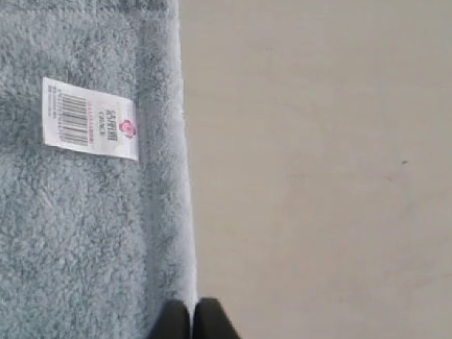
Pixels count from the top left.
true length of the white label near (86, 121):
4.3 centimeters
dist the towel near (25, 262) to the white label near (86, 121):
6.6 centimeters
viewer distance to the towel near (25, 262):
21.7 centimeters
